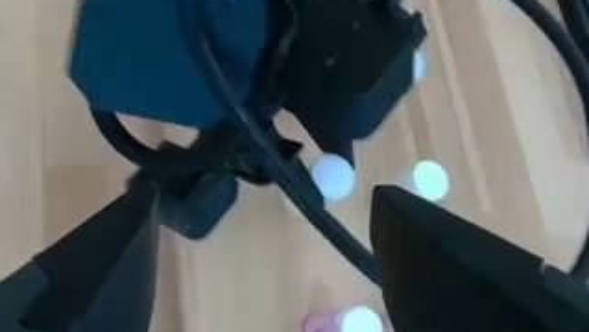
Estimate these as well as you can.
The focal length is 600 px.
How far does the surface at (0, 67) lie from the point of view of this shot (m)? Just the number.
0.424
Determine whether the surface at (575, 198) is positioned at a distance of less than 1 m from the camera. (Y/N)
Y
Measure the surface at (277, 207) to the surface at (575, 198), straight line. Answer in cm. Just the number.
31.0
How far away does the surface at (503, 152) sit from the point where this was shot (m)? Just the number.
0.578
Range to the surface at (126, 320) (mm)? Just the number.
83
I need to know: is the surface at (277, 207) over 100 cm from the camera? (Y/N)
N
